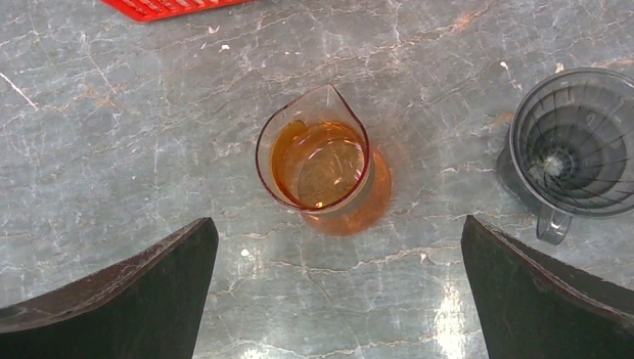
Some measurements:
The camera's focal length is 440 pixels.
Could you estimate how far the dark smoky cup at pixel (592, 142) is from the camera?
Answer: 33.0 cm.
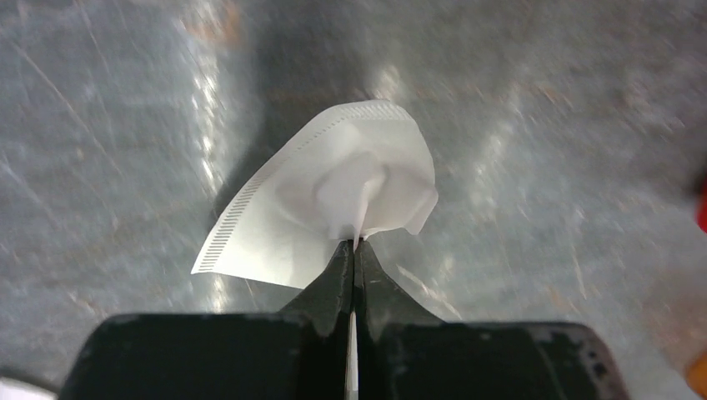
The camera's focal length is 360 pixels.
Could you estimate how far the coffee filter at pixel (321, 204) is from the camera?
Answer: 13.8 cm.
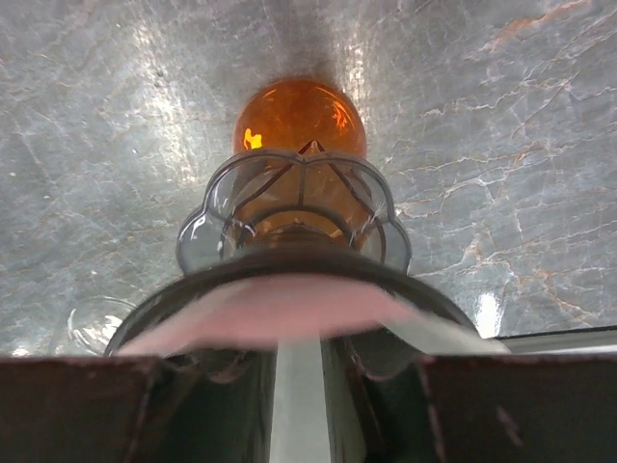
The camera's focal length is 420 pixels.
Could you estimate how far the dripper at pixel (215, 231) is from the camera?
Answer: 15.6 cm.
